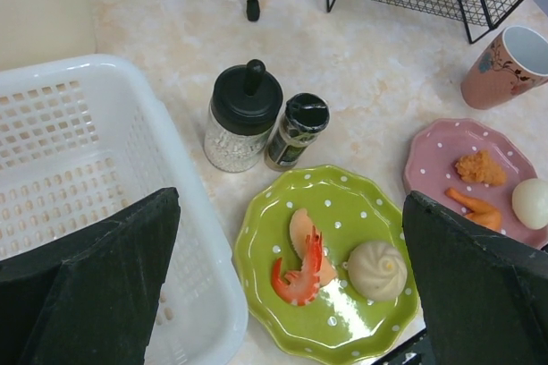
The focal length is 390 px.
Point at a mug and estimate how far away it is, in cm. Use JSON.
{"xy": [516, 65], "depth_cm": 46.2}
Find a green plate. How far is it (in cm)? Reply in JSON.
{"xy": [342, 329], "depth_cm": 36.7}
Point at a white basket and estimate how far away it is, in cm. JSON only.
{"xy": [42, 143], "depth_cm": 34.8}
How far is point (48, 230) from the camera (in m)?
0.347
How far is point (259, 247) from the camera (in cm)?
38.1
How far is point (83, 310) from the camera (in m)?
0.081
